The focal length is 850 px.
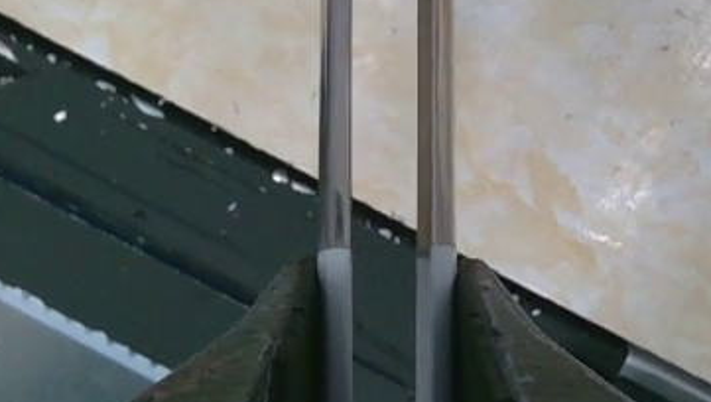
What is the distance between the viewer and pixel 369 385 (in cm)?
36.2

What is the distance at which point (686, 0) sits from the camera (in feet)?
0.859

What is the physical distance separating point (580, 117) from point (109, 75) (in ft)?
0.592

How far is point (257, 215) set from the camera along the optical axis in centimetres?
34.4

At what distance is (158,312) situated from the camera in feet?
1.235

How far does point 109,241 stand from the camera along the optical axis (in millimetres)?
367

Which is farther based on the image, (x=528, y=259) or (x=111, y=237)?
(x=111, y=237)

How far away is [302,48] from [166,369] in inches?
6.57

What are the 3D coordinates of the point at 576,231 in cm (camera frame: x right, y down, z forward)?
(8.2, 1.1, 31.0)

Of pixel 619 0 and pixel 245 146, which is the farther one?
pixel 245 146

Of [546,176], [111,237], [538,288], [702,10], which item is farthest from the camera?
[111,237]

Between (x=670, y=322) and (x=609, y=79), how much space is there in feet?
0.326

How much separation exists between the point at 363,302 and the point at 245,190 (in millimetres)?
65

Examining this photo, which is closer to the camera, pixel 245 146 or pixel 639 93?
pixel 639 93

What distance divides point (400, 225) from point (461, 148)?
0.041 meters

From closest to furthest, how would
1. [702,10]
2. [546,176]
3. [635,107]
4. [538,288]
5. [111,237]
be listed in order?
[702,10] < [635,107] < [546,176] < [538,288] < [111,237]

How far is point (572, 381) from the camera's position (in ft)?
0.297

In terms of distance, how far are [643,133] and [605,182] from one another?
0.023 m

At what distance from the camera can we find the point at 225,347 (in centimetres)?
10.3

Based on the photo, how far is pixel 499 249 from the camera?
0.323 meters

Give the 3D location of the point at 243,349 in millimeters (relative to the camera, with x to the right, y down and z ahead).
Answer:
(-13, 17, 102)

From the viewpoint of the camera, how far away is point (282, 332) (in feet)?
0.344

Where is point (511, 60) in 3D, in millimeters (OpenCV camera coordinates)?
(54, -48, 288)
